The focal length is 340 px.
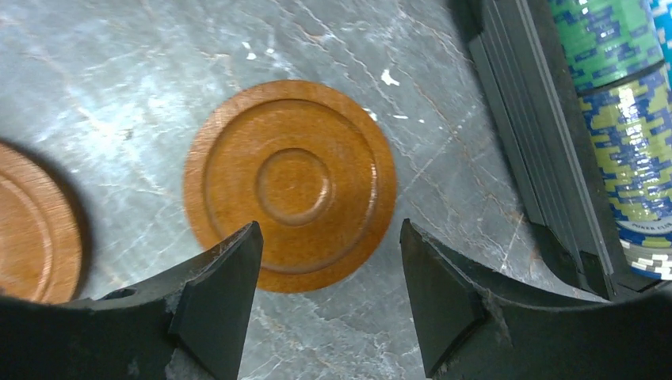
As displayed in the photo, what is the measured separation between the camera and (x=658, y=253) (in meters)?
0.167

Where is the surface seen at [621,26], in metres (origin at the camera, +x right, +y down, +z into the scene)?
(0.122, -0.070, 0.144)

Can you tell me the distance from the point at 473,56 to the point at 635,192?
104 millimetres

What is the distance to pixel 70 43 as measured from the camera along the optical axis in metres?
0.161

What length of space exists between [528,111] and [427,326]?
0.415ft

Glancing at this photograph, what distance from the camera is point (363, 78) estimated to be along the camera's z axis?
0.626 ft

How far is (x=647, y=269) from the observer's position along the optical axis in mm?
171

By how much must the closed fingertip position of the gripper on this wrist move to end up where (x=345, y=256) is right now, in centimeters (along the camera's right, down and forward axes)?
(0.8, 1.8, 3.5)

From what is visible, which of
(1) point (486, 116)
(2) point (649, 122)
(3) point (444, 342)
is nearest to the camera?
(3) point (444, 342)

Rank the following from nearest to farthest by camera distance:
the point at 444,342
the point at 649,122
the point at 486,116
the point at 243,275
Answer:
the point at 444,342 → the point at 243,275 → the point at 649,122 → the point at 486,116

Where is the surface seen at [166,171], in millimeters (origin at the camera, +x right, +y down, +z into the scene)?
(-85, -10, 174)

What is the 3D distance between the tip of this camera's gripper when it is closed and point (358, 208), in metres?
0.040

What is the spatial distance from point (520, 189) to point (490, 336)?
6.37 inches

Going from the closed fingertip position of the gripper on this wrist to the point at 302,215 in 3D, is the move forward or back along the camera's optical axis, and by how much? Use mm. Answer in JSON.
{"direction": "forward", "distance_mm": 33}

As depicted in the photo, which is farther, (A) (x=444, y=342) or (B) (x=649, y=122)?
(B) (x=649, y=122)

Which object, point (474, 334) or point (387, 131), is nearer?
point (474, 334)

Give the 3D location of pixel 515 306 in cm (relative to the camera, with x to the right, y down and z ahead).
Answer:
(3.0, 1.9, 5.7)

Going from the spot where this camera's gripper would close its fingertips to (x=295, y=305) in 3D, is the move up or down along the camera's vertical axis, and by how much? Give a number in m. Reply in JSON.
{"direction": "down", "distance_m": 0.048}

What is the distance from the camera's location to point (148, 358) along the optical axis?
0.060 meters

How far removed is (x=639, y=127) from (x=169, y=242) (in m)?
0.230

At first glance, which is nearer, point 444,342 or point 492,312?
point 492,312

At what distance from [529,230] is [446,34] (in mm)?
134

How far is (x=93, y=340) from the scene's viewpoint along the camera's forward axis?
50 mm

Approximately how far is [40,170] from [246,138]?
0.092 m

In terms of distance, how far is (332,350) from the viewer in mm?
199

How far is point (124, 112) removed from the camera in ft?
0.550

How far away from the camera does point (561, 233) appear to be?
0.189 meters
